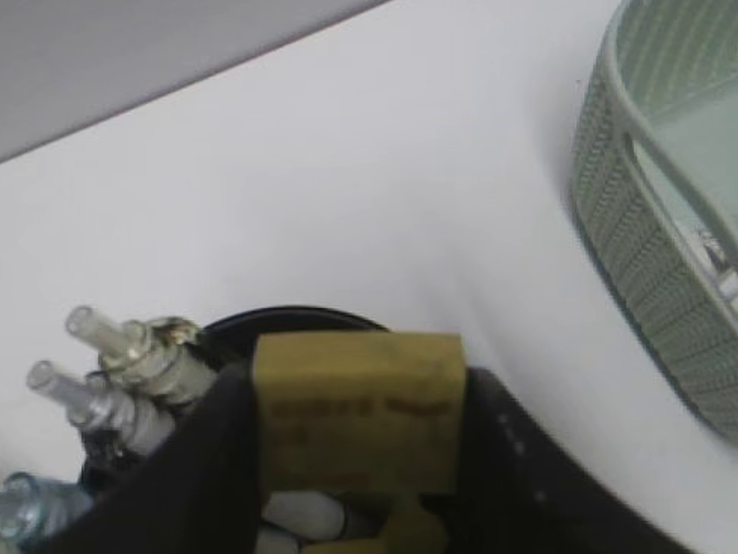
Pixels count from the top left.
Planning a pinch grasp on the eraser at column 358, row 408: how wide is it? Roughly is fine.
3cm wide.
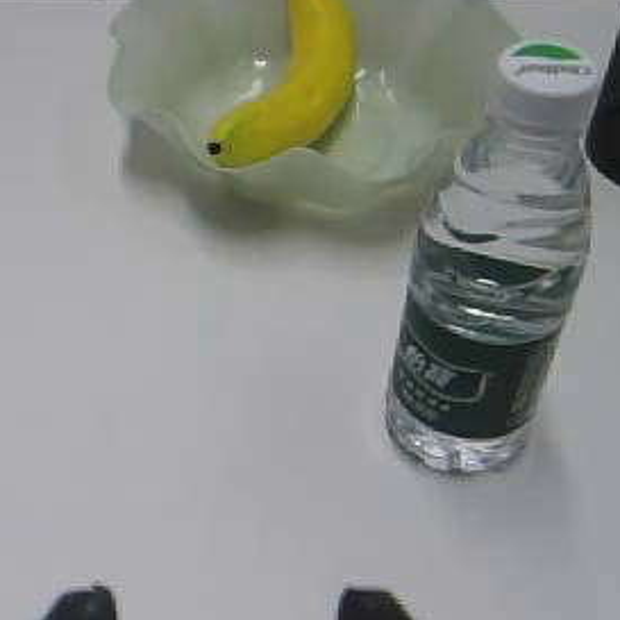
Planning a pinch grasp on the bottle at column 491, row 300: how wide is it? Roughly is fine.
6cm wide.
